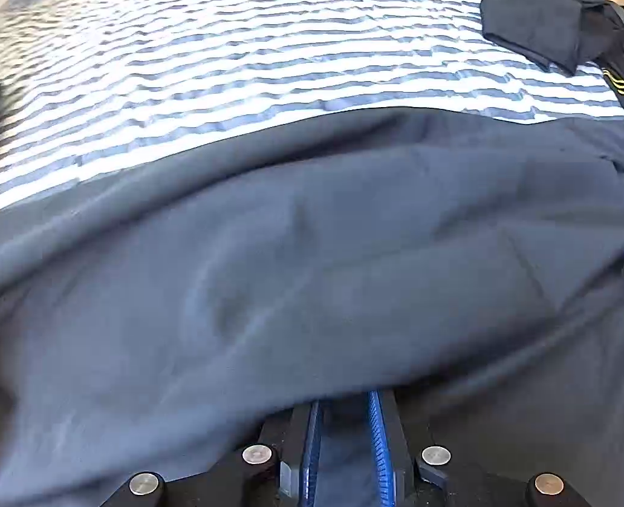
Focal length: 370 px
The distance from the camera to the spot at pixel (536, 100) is 0.281 m.
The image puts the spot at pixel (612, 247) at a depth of 0.158 m.
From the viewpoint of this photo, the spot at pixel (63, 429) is 0.127 m away.
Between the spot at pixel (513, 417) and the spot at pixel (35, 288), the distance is 0.242 m.
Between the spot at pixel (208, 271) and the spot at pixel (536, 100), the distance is 0.317 m.
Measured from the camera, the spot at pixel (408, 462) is 0.073 m away.
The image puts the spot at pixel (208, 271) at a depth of 0.155 m.
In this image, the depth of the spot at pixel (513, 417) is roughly 0.137 m.
